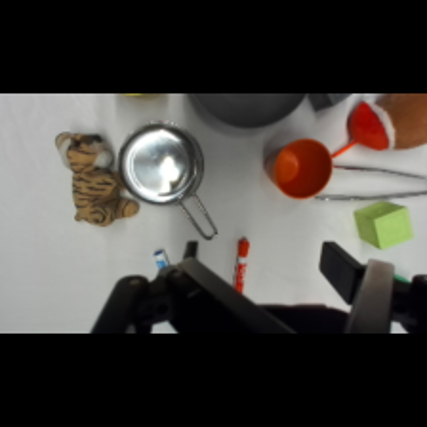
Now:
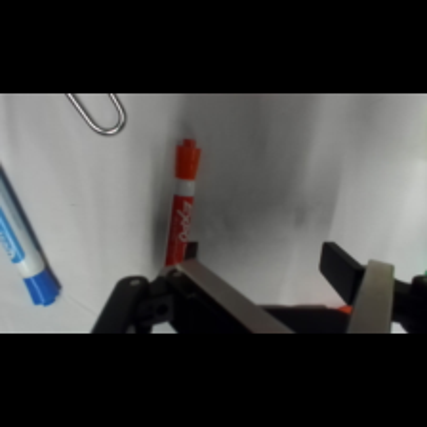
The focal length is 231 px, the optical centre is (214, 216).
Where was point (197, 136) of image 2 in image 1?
[244, 235]
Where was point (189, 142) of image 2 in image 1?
[241, 239]
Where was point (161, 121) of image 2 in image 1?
[229, 231]
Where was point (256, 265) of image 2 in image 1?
[273, 289]
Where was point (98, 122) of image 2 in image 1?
[204, 234]
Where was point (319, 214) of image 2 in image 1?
[302, 264]
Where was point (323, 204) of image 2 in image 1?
[303, 260]
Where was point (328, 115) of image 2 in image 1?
[301, 222]
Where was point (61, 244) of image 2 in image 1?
hidden
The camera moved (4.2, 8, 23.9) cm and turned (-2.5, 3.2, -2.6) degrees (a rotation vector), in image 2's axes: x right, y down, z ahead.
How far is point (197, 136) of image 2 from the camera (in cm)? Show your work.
Match in image 1: (244, 235)
Lens distortion: small
With the camera's turn undone = (244, 235) rotated by (2.5, -3.2, 2.6) degrees = (230, 226)
Parallax in y = 226 - 136 = 90 px
Pixels from centre = 226 - 216 = 10 px
Depth = (focal length * move down - pixels from centre * move ahead) / parallax = (231 * 8 - 10 * 23.9) / 90 = (1848 - 239) / 90 = 1609 / 90 = 17.9 cm
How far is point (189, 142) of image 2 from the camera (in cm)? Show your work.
Match in image 1: (241, 239)
Lens distortion: small
With the camera's turn undone = (241, 239) rotated by (2.5, -3.2, 2.6) degrees = (227, 230)
Parallax in y = 230 - 142 = 88 px
Pixels from centre = 230 - 216 = 14 px
Depth = (focal length * move down - pixels from centre * move ahead) / parallax = (231 * 8 - 14 * 23.9) / 88 = (1848 - 334.6) / 88 = 1513.4 / 88 = 17.2 cm
